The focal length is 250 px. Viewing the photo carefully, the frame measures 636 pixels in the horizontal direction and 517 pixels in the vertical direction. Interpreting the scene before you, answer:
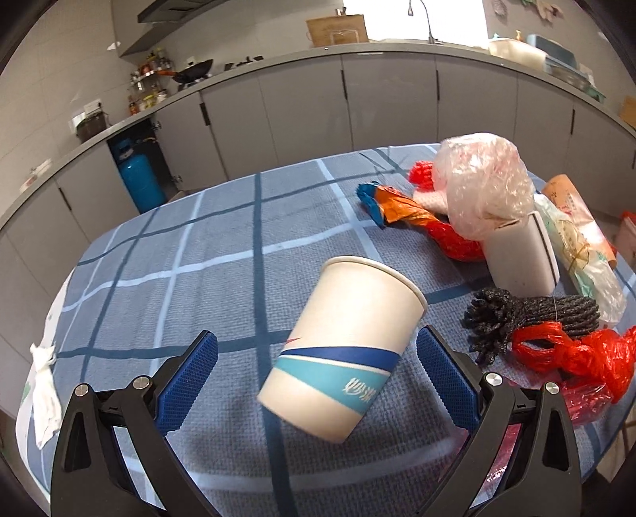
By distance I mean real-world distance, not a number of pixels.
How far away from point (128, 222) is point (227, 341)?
0.390m

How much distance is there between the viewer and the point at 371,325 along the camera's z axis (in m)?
0.109

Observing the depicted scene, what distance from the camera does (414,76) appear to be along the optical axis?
2.596 feet

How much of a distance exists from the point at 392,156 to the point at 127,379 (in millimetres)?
458

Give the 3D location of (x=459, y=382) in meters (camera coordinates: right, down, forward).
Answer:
(0.053, 0.044, 0.070)

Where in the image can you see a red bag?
(572,353)

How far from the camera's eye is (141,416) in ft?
0.154

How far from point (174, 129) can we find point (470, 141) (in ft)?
5.607

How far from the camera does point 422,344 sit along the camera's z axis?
109mm

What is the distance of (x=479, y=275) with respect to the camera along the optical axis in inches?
7.04

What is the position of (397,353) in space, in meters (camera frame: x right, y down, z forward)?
(0.042, 0.047, 0.113)

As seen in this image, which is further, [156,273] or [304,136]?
[304,136]

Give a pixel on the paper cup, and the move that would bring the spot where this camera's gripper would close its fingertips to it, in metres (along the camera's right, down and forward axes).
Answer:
(342,346), offset (0.012, 0.003, -0.026)

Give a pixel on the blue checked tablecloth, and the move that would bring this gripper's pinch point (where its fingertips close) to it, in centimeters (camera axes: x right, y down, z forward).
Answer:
(191, 254), offset (-14.7, -4.2, 13.6)

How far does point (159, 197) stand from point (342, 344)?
186.0 centimetres

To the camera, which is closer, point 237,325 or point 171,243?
point 237,325

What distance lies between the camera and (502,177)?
10.8cm

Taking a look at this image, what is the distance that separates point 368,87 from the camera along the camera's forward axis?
0.893m

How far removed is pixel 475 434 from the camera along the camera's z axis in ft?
0.141

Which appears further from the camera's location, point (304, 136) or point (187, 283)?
point (304, 136)
